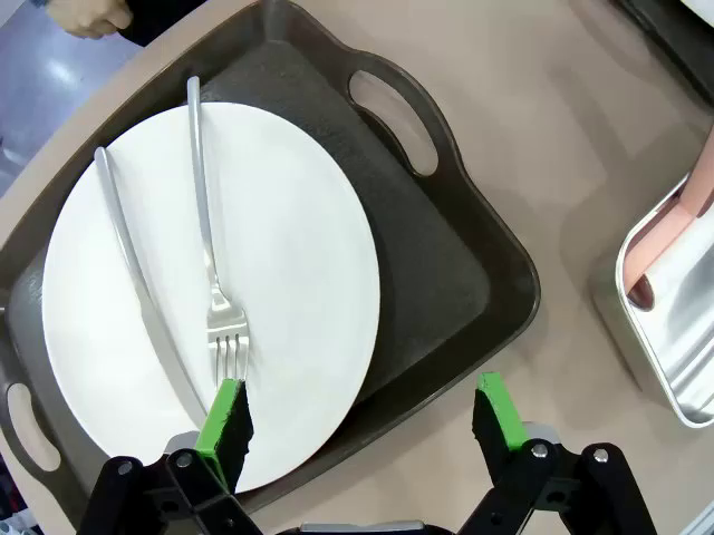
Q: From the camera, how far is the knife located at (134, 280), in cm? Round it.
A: 25cm
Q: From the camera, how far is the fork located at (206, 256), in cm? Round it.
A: 24cm
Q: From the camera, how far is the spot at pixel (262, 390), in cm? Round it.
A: 24cm
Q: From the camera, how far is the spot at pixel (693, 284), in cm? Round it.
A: 22cm
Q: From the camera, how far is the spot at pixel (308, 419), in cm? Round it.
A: 22cm
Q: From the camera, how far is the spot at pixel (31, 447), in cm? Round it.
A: 27cm
